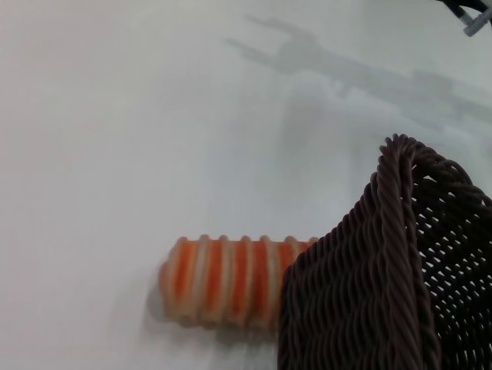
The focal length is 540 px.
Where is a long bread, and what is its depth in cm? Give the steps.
Location: (231, 281)
Edges: (234, 327), (238, 240)
Size in pixels = sqrt((238 - 234)**2 + (327 - 240)**2) = 87 px
Actual size ~ 6.0 cm
Distance from the camera = focal length * actual size / size in pixels = 540 * 6.0 / 87 = 37.2 cm
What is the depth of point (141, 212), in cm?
42.5
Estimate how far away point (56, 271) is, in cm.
37.8
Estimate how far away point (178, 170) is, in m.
0.462
